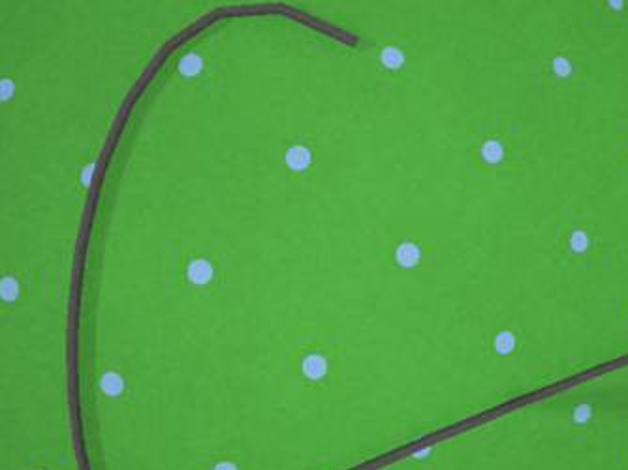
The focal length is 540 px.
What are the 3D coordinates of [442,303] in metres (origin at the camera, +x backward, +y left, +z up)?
(-0.184, -0.045, -0.024)

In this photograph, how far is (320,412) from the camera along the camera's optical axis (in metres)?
0.178

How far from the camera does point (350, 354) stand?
0.180 m

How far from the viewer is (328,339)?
0.179m

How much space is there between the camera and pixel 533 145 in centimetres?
18.9

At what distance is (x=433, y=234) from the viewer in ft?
0.604

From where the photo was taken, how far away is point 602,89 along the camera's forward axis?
7.62 inches

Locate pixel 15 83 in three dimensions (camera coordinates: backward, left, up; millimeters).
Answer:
(-170, 109, 56)

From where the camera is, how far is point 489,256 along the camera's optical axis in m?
0.186

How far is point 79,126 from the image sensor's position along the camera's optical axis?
0.172 m

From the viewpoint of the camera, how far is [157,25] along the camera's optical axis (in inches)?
6.92
